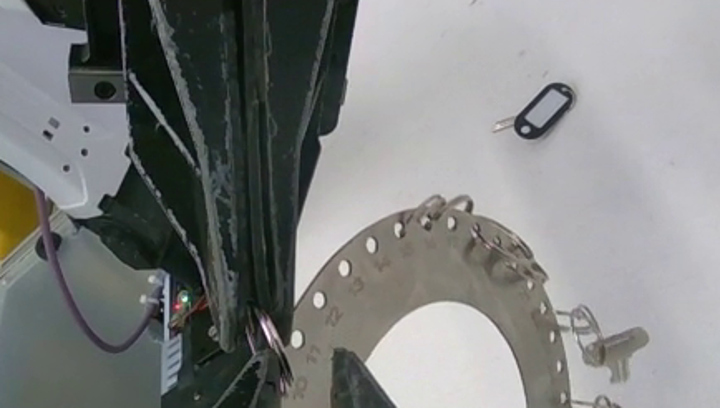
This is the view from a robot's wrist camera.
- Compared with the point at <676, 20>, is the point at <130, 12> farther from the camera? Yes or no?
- No.
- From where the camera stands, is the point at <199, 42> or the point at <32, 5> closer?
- The point at <199, 42>.
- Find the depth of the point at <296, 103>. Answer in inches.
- Approximately 6.1 inches.
